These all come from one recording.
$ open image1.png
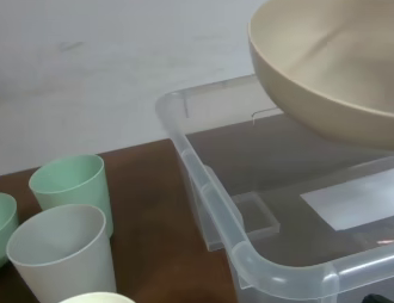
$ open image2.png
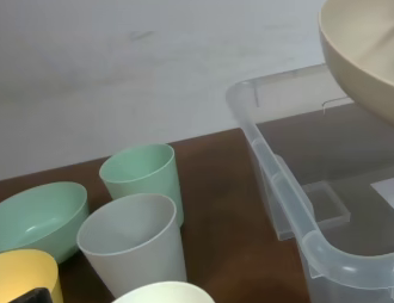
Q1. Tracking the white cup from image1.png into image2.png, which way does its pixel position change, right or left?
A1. right

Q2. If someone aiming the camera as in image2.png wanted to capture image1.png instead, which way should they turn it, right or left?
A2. right

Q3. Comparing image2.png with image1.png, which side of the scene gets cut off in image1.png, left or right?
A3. left

